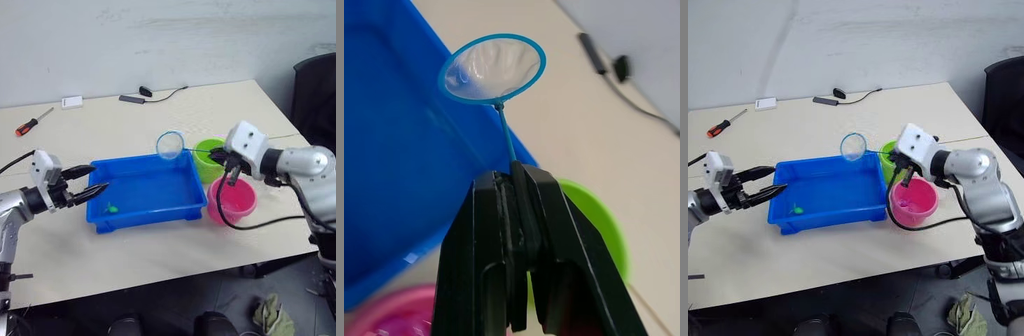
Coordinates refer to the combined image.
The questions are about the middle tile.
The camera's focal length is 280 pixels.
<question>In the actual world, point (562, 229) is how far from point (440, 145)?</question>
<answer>approximately 9.6 inches</answer>
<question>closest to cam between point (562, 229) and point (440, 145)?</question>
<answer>point (562, 229)</answer>
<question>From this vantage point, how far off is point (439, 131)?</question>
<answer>approximately 11.5 inches</answer>
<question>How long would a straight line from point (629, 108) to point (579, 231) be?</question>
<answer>approximately 20.0 inches</answer>
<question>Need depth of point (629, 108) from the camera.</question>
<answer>approximately 20.3 inches</answer>
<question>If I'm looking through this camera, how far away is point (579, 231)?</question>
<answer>approximately 2.5 inches</answer>
